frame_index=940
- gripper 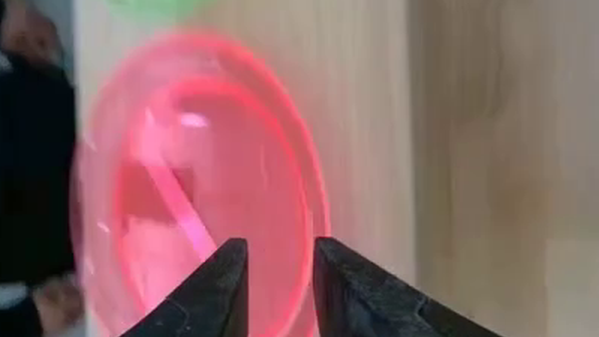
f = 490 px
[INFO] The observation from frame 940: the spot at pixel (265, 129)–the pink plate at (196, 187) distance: 1.7 inches
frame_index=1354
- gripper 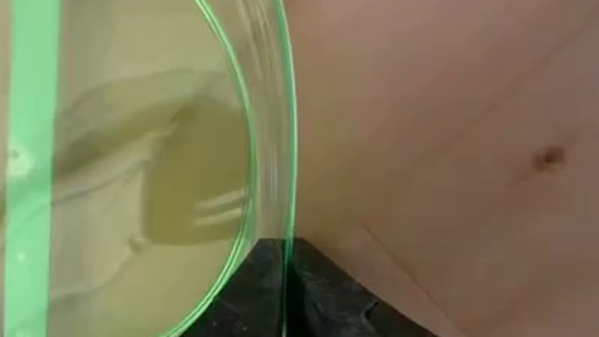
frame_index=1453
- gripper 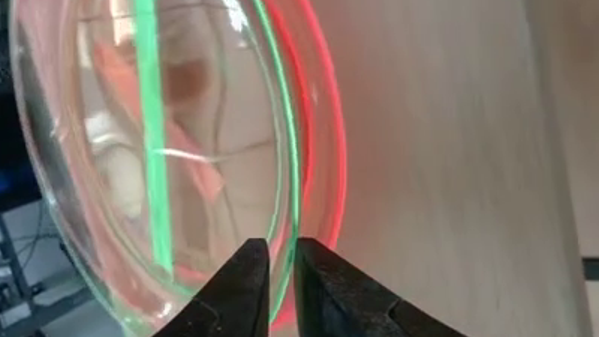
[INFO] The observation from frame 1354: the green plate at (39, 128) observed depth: 4.6 inches
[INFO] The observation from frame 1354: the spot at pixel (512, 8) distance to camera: 3.6 inches
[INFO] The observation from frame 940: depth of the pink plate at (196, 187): 7.7 inches
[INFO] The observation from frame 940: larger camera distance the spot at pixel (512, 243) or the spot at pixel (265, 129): The spot at pixel (512, 243)
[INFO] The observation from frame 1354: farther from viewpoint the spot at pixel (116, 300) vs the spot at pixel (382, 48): The spot at pixel (116, 300)
